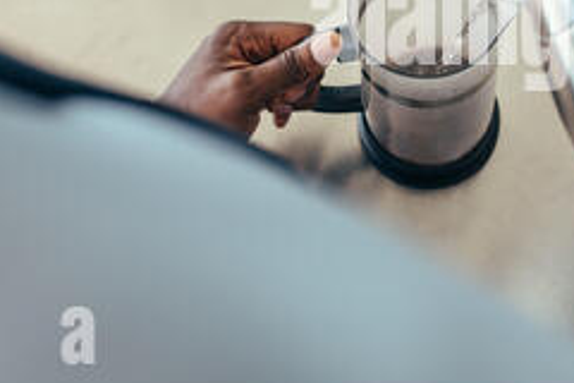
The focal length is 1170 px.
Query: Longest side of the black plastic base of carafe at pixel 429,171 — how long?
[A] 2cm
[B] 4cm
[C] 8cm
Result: [C]
